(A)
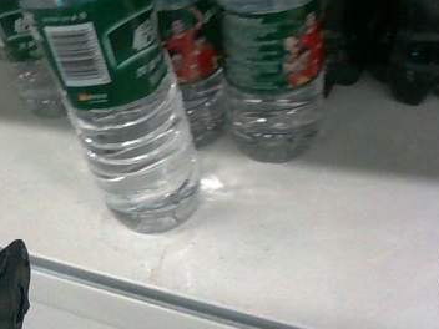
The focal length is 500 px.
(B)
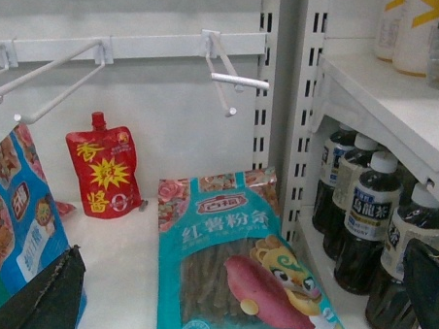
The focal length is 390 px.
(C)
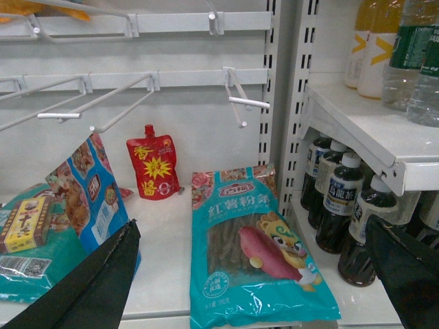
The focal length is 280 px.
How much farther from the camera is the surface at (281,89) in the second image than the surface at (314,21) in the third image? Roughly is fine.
0.12 m.
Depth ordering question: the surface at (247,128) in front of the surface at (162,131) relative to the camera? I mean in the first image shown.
No.
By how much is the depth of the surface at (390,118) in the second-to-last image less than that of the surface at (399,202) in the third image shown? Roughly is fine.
0.09 m.
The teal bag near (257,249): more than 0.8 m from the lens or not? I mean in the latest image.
No.
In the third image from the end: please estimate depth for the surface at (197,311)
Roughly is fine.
0.29 m.
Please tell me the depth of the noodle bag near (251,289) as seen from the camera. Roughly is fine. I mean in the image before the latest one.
0.44 m.
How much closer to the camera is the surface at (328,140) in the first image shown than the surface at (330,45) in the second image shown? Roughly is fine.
0.25 m.
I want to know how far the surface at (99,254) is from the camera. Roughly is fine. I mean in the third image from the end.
0.31 m.
